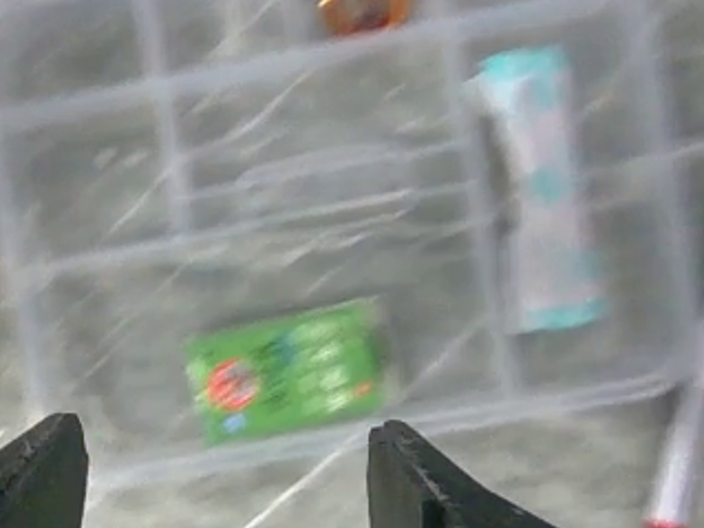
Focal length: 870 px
Pixel (51, 308) appears at a camera distance of 0.284 metres.
Measured from the camera, pixel (396, 396) is 0.287 metres away.
Going straight from pixel (51, 308) to pixel (689, 436) covers 0.211 metres.
The distance from the camera to pixel (206, 157) is 0.287 metres.
The camera is separated from pixel (689, 436) by 0.282 metres.
From the viewpoint of this photo, pixel (157, 1) is 0.288 metres away.
